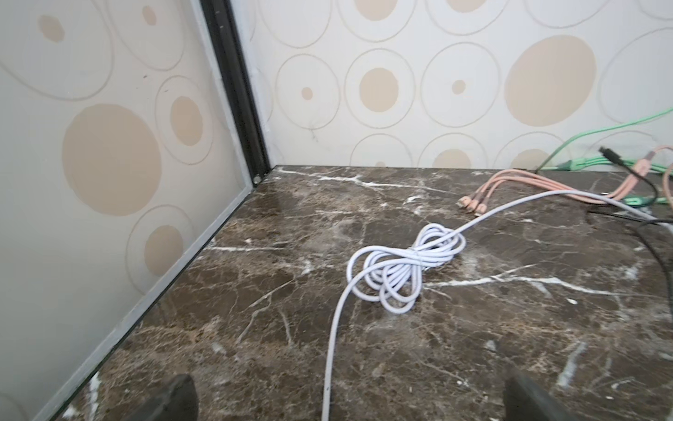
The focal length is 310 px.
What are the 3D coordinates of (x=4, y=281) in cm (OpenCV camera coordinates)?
(-25.2, 5.0, 24.8)

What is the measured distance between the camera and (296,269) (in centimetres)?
31.1

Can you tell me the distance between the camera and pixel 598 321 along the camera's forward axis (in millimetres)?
223

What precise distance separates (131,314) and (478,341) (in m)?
0.352

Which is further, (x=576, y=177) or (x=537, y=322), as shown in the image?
(x=576, y=177)

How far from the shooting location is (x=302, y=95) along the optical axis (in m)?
0.489

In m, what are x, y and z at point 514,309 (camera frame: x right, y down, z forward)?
(0.143, 0.074, 0.242)

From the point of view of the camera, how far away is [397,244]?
1.055ft

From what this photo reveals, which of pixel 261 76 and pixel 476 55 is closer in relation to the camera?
pixel 476 55

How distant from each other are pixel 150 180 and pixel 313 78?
258mm

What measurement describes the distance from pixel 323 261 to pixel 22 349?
0.823 feet

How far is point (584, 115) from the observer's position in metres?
0.404

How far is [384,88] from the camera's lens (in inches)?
17.88

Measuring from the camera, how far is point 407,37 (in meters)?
0.414

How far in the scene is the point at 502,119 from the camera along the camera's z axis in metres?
0.433

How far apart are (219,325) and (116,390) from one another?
7.7 cm

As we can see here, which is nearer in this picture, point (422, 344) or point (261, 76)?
point (422, 344)

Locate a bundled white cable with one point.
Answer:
(406, 268)
